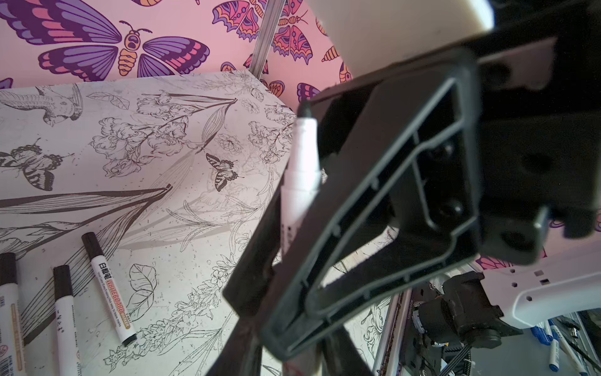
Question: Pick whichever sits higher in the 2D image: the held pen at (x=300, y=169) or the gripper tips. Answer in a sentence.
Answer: The held pen at (x=300, y=169) is higher in the 2D image.

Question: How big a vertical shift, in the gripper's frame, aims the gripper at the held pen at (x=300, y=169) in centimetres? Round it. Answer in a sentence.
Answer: In the tool frame, the up-or-down offset from the tool line to the held pen at (x=300, y=169) is 6 centimetres up.

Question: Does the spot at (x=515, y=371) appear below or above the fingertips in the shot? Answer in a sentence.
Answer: The spot at (x=515, y=371) appears below the fingertips in the shot.

